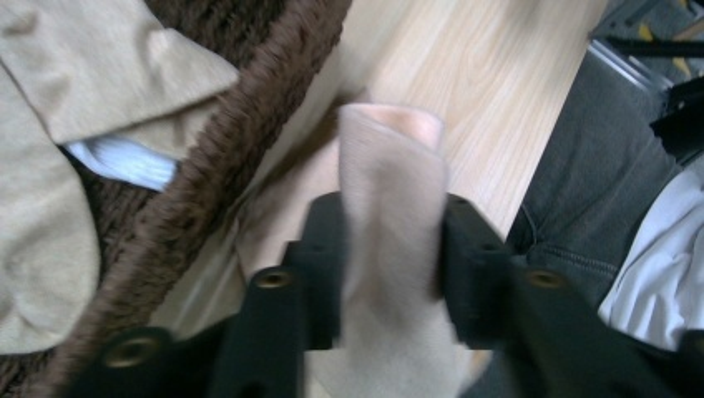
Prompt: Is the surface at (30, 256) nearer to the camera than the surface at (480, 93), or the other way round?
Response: The surface at (30, 256).

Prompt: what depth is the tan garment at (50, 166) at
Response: Roughly 16.0cm.

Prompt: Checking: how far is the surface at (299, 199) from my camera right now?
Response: Roughly 19.7cm.

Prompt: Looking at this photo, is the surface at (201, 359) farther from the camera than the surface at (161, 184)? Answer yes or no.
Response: No.

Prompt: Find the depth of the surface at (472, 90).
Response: Roughly 24.6cm.

